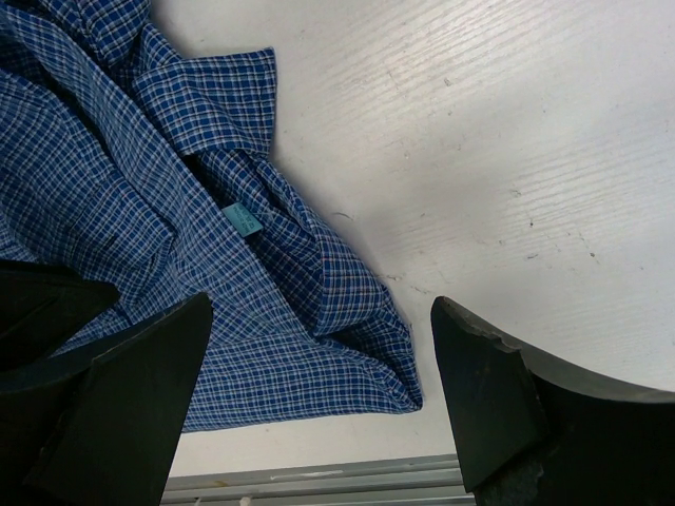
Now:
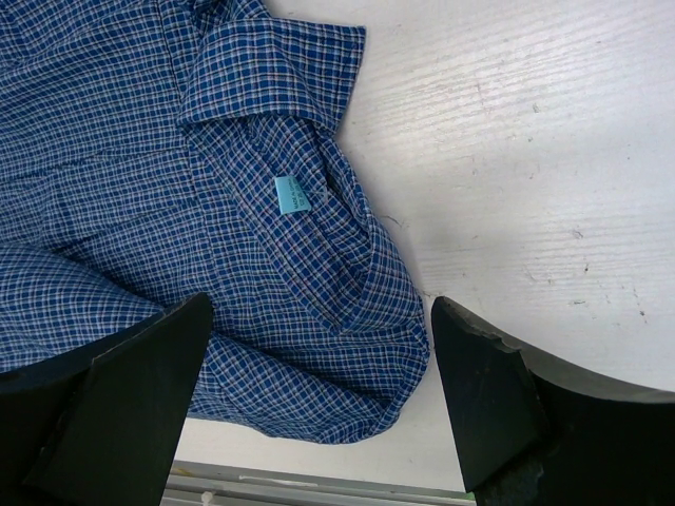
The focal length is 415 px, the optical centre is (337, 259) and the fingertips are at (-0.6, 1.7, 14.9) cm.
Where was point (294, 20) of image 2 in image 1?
[203, 57]
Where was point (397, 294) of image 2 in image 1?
[357, 291]
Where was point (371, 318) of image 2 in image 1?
[338, 319]
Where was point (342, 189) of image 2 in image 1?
[285, 204]
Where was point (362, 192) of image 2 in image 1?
[302, 205]
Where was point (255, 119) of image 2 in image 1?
[190, 159]
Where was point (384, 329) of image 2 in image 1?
[354, 325]
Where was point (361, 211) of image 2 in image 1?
[305, 223]
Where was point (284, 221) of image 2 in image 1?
[242, 244]
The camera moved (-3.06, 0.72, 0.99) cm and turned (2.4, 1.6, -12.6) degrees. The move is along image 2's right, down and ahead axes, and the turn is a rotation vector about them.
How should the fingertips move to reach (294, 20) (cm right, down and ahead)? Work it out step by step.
In image 1: (203, 57)
Lens distortion: small
Corrected for the turn = (203, 57) rotated by (-2.4, -1.6, 12.6) degrees = (238, 51)
Disparity in x = 238 - 294 = -56 px
Pixels from centre = 238 - 337 = -99 px
Depth = (focal length * move right - pixels from centre * move ahead) / disparity = (415 * (-3.06) - (-99) * 0.99) / (-56) = (-1269.9 - (-98.01)) / (-56) = -1171.89 / (-56) = 20.9 cm
Right of the camera ≈ -2.2 cm
Down from the camera ≈ -12.2 cm
From the fingertips = (right, down, depth) - fingertips = (-2.2, -12.2, 20.9) - (-0.6, 1.7, 14.9) = (-1.6, -13.9, 6.0) cm
Is that point where the fingertips would close? no
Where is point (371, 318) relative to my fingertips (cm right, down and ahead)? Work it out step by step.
In image 1: (338, 319)
Lens distortion: small
Corrected for the turn = (338, 319) rotated by (-2.4, -1.6, 12.6) degrees = (311, 334)
Disparity in x = 311 - 371 = -60 px
Pixels from centre = 311 - 337 = -26 px
Depth = (focal length * move right - pixels from centre * move ahead) / disparity = (415 * (-3.06) - (-26) * 0.99) / (-60) = (-1269.9 - (-25.74)) / (-60) = -1244.16 / (-60) = 20.7 cm
Right of the camera = (x - centre x) * depth / focal length = (371 - 337) * 20.7 / 415 = 1.7 cm
Down from the camera = (y - centre y) * depth / focal length = (318 - 259) * 20.7 / 415 = 2.9 cm
From the fingertips = (right, down, depth) - fingertips = (1.7, 2.9, 20.7) - (-0.6, 1.7, 14.9) = (2.3, 1.2, 5.8) cm
Is that point where the fingertips would close? no
